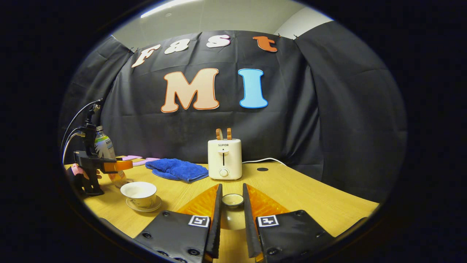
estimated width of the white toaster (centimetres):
13.1
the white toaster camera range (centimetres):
42.4
